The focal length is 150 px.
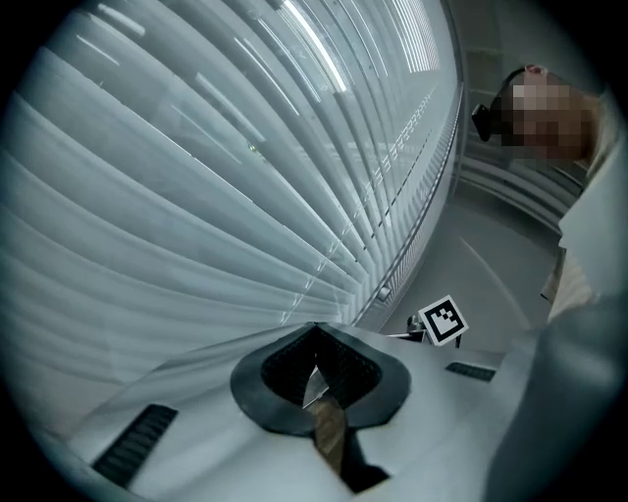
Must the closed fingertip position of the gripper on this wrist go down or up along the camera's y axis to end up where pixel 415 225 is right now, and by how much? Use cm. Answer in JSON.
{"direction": "up", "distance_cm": 10.6}

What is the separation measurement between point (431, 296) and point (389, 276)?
1.275 metres

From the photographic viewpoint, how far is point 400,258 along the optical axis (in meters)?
0.272

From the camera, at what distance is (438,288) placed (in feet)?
3.544

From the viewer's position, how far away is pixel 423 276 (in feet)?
3.830

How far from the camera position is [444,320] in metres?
0.171

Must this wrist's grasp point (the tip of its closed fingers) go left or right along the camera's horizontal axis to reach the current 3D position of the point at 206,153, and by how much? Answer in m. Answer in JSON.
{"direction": "left", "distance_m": 0.058}

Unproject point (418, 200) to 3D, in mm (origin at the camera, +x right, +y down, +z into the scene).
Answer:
(228, -111, 276)

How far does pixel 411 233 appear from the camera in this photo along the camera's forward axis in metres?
0.272

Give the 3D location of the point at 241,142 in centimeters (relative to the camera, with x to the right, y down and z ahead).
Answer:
(-3.7, -5.5, 6.1)

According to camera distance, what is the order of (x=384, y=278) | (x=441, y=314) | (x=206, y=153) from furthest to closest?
(x=384, y=278) > (x=441, y=314) > (x=206, y=153)

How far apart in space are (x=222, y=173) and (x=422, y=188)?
374 mm

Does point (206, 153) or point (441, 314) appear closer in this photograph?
point (206, 153)

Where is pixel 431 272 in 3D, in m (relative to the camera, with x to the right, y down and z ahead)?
(1.070, 0.194, 1.144)

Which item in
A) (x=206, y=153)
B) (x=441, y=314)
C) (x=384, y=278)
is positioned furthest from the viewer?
(x=384, y=278)

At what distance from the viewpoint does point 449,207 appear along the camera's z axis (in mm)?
1167

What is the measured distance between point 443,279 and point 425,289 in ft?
0.622

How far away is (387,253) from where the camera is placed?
0.274m

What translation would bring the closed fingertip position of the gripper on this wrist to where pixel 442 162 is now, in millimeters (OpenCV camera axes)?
(330, -289, 174)

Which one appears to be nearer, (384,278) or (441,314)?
(441,314)

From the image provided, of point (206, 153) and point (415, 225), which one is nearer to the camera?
point (206, 153)

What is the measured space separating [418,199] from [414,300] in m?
1.233

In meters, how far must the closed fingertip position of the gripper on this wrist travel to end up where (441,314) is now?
0.206

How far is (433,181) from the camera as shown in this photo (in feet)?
0.914

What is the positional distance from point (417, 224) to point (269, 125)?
0.318 m

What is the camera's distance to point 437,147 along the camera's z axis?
277 millimetres
